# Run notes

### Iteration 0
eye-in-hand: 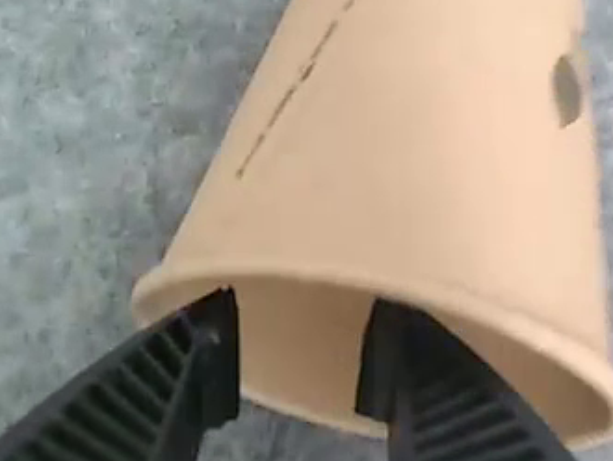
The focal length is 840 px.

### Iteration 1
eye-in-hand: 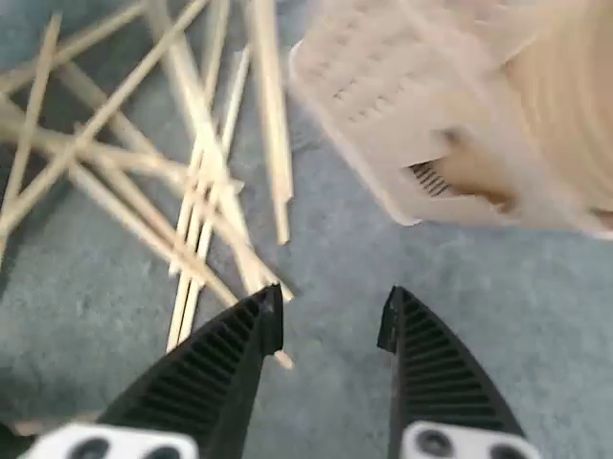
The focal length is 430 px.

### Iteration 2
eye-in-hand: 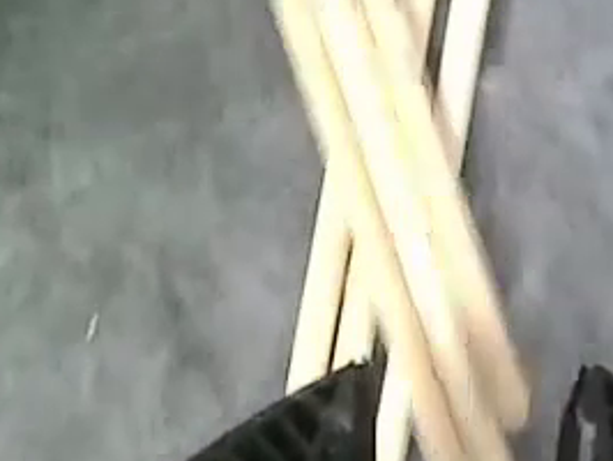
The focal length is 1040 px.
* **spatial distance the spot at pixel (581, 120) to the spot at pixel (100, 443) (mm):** 91
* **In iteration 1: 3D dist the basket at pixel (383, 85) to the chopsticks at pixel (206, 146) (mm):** 127
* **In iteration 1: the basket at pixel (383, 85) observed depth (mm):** 192
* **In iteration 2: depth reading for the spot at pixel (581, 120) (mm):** 159
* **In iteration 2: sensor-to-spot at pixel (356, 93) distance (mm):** 156
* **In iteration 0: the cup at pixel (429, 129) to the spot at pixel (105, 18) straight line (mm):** 95
